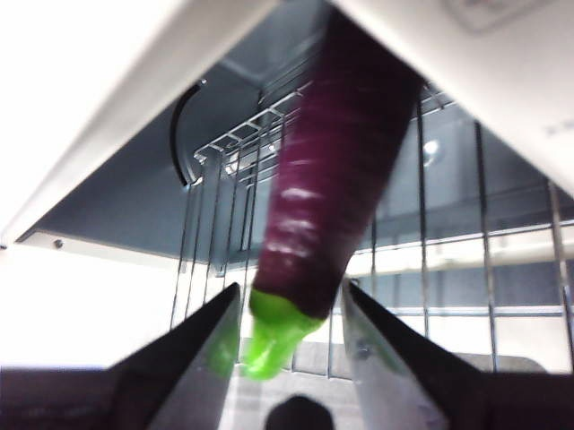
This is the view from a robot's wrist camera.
Work out how far the dark purple eggplant @ (x=336, y=170) is from the camera's viewpoint. No need to be exact. -> 5 inches.
Give me a length estimate for the dark purple eggplant @ (x=336, y=170). No need to be exact. -> 4 inches.
Exceeds 2 inches in width: the dark purple eggplant @ (x=336, y=170)? -> No.
